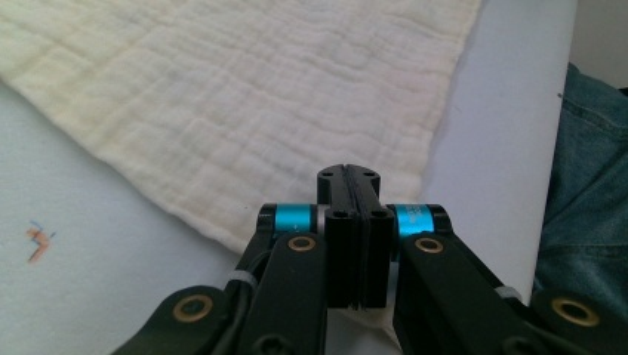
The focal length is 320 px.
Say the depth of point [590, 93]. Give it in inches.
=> Along the camera's viewing axis, point [590, 93] is 10.7 inches out.
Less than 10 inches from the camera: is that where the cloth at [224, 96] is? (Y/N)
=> Y
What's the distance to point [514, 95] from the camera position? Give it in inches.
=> From the lens, point [514, 95] is about 6.3 inches away.
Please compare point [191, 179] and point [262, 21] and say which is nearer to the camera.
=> Of point [191, 179] and point [262, 21], the shallower in depth is point [191, 179].
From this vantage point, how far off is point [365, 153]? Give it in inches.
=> From where the picture was taken, point [365, 153] is about 5.2 inches away.
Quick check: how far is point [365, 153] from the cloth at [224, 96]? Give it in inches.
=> A string stretched from point [365, 153] to the cloth at [224, 96] would measure 2.5 inches.
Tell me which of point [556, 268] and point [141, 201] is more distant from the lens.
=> Comparing how far point [556, 268] and point [141, 201] are from the camera, the farther is point [556, 268].
